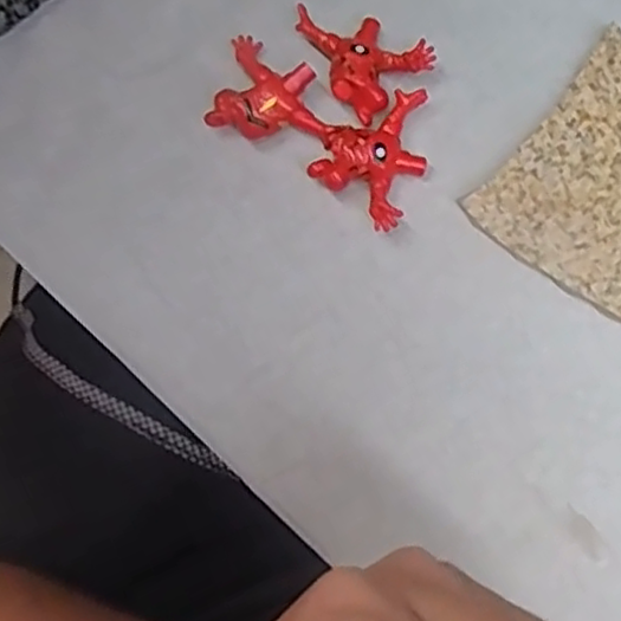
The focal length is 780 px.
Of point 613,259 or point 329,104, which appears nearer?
point 613,259

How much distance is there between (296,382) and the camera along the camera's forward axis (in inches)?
10.24

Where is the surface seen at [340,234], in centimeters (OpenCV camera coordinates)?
(1.0, -2.6, 26.4)

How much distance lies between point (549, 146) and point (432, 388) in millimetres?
91

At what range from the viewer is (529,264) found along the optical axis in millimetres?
253

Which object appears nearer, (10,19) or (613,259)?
(613,259)

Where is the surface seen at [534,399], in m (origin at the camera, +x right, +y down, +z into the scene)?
(0.073, 0.029, 0.252)

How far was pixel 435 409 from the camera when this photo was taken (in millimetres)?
255

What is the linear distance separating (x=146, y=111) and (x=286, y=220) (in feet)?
0.199

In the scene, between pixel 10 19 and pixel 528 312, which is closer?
pixel 528 312

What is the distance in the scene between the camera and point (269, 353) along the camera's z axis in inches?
10.36

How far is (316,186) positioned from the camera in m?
0.266

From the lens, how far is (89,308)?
27.0 cm

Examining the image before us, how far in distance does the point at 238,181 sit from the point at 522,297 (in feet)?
0.342

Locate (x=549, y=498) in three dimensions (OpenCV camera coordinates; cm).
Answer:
(7.7, 6.0, 24.8)

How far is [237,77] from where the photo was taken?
0.884ft

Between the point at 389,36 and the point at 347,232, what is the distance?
74 millimetres

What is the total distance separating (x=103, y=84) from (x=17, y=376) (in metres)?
0.225

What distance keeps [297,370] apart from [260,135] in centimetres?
8.0

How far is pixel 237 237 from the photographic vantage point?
0.885 ft

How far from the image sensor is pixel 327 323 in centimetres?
26.2
